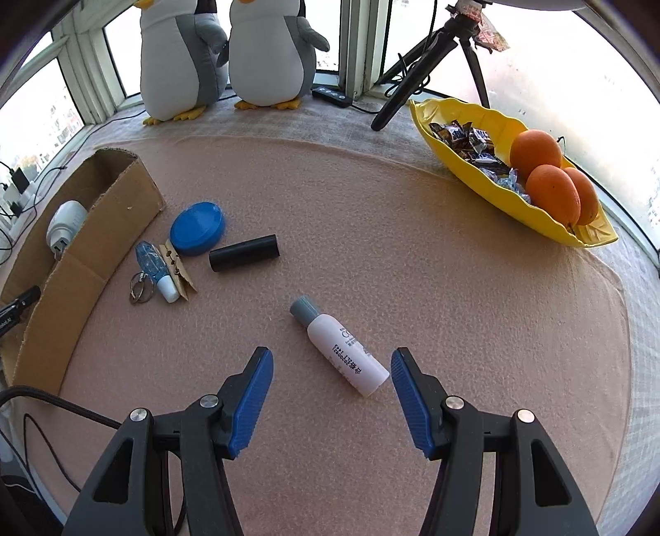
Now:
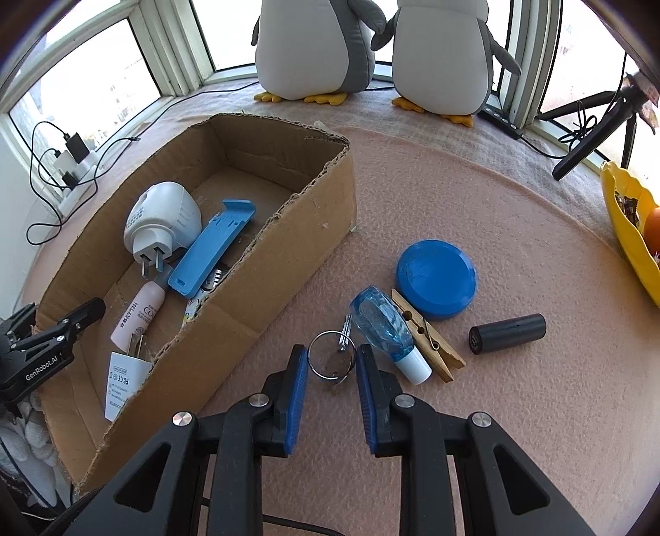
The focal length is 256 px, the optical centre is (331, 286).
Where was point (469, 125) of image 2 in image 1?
[294, 107]
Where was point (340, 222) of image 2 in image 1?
[146, 205]
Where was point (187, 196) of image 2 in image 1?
[81, 208]
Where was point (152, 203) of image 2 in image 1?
[59, 215]
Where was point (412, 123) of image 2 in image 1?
[242, 119]
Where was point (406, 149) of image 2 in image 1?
[221, 143]
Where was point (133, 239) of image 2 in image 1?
[50, 239]
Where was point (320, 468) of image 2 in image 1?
[127, 360]
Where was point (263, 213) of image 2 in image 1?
hidden
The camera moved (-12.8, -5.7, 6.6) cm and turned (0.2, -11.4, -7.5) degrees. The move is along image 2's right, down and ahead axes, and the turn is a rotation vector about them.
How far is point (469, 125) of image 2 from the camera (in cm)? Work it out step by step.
Match in image 1: (294, 107)
Lens distortion: too large to triangulate
Depth by eye ≈ 22.7 cm
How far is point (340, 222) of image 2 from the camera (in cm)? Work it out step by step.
Match in image 1: (146, 205)
Lens distortion: too large to triangulate
Depth by eye ≈ 14.6 cm
